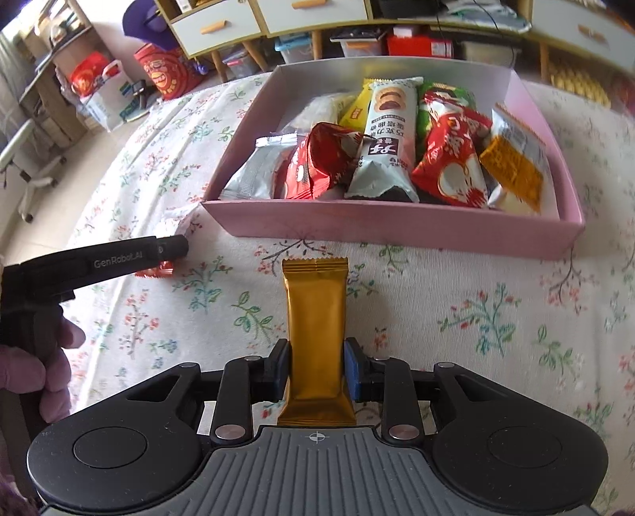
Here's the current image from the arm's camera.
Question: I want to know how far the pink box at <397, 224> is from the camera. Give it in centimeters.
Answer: 16.4 centimeters

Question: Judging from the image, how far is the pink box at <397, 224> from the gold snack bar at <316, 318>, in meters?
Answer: 0.078 meters

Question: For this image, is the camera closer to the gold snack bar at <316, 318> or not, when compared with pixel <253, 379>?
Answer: no

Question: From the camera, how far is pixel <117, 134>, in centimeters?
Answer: 123.4 centimeters

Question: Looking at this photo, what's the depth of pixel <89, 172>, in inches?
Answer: 45.4 inches

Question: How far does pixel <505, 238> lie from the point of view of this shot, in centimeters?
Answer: 14.9 centimeters

